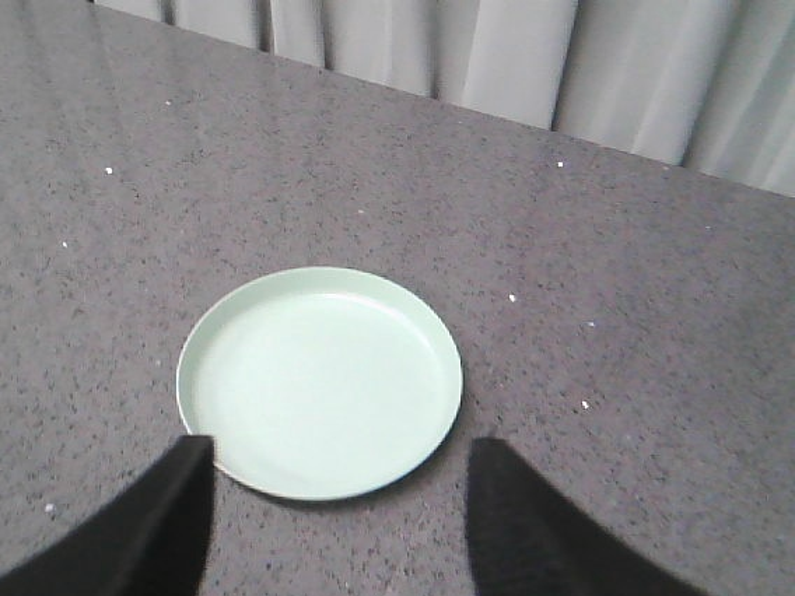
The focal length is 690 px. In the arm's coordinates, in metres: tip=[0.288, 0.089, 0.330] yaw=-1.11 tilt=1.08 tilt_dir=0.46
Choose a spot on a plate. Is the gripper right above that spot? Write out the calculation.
Plate: pixel (319, 382)
Where the gripper would land: below the picture
Gap right in the picture ≈ -0.009 m
Gap up in the picture ≈ 0.210 m
Picture right, in the arm's axes = (cos(yaw), sin(yaw)) = (cos(-1.11), sin(-1.11)) = (0.445, -0.896)
Picture up, in the arm's axes = (-sin(yaw), cos(yaw)) = (0.896, 0.445)
Move = gap right * picture right + gap up * picture up = -0.009 * (0.445, -0.896) + 0.210 * (0.896, 0.445) = (0.184, 0.102) m
New position = tip + move = (0.288, 0.089) + (0.184, 0.102) = (0.472, 0.191) m
Distance to move = sqrt(0.184^2 + 0.102^2) = 0.210 m
Lined up (within 0.02 m)? 0.210 >= 0.02, so no
